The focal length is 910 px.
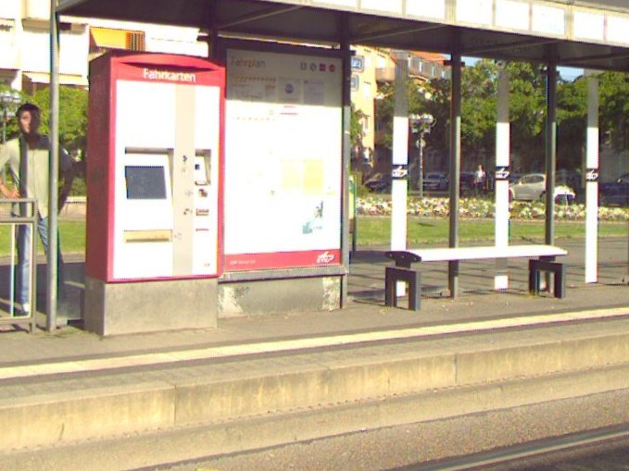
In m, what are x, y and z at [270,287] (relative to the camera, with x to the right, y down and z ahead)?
(-0.37, 0.41, 7.66)

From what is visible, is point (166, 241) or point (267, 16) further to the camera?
point (267, 16)

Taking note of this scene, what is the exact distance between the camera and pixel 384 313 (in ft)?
24.1

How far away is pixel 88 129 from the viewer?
6.49 m

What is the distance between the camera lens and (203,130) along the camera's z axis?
6612mm

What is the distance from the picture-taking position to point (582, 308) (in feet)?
25.5

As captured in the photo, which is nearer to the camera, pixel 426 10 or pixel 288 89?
pixel 426 10

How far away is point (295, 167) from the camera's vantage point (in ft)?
25.2

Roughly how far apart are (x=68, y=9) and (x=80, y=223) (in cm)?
151

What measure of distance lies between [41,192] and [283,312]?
2.12m

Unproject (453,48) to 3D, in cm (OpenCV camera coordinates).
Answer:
(130, -170, 860)

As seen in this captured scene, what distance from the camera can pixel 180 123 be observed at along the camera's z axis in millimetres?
6537

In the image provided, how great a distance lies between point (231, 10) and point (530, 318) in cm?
330

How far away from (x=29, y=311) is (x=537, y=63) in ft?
18.0

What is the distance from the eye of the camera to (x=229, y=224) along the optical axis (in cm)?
738

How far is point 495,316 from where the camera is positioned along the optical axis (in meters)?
7.17

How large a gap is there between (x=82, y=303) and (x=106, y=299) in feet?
0.71

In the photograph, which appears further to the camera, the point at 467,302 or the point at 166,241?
the point at 467,302

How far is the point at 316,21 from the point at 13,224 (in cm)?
303

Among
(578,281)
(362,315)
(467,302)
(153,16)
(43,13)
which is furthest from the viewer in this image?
(578,281)

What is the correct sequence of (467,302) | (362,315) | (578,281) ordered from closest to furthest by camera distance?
(362,315)
(467,302)
(578,281)

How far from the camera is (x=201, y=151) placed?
671 centimetres

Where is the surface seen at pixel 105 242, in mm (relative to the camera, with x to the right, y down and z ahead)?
(-1460, 49, 6268)
